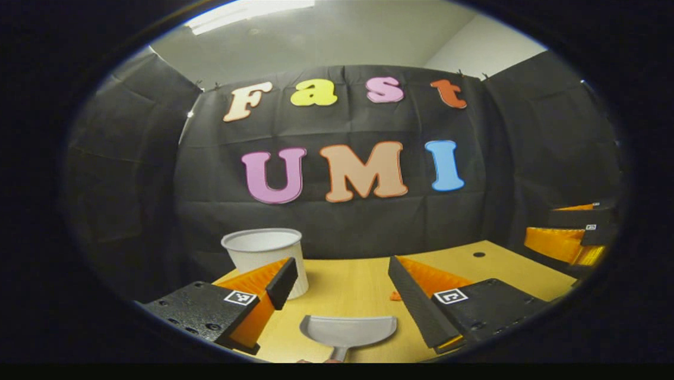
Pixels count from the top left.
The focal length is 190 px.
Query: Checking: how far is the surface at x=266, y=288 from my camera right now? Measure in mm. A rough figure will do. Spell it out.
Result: eighty-eight millimetres
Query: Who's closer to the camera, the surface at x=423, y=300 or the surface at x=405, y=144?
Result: the surface at x=423, y=300
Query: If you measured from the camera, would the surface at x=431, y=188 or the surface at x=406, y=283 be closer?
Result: the surface at x=406, y=283
